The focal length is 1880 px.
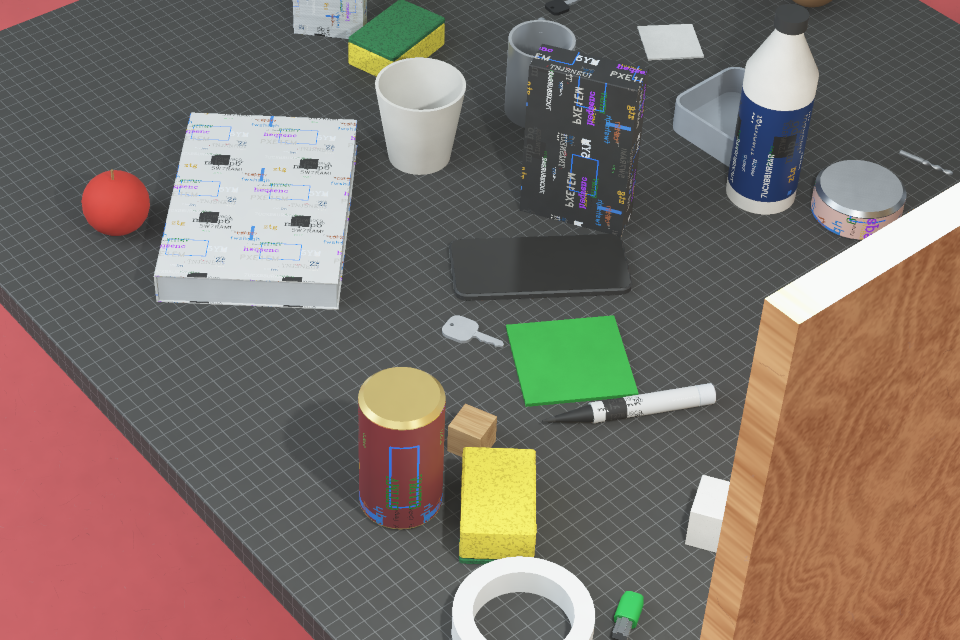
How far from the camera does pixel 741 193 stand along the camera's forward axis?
69.87 inches

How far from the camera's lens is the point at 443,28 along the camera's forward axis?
1944 mm

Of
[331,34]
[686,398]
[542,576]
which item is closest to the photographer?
[542,576]

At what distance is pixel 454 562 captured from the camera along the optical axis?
1460mm

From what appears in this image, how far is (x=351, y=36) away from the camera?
1908mm

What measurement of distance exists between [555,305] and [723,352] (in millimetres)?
155

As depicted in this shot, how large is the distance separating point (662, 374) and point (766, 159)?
25.1 cm

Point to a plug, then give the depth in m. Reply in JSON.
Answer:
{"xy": [627, 614], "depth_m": 1.413}

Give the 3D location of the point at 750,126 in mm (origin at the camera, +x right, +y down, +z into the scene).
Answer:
(247, -177, 1723)

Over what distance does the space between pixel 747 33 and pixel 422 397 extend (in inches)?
29.81

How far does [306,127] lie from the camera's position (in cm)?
180.1

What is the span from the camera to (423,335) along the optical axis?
164.4 centimetres

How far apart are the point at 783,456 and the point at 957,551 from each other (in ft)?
0.936

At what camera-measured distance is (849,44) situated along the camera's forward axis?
1990 millimetres

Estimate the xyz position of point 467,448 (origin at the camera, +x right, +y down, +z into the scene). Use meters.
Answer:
(-0.010, 0.102, 1.494)

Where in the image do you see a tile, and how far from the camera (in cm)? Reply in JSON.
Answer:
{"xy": [670, 42], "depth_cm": 197.7}

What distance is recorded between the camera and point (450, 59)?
6.378 ft

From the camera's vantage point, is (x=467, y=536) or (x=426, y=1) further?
(x=426, y=1)

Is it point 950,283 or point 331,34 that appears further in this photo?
point 331,34
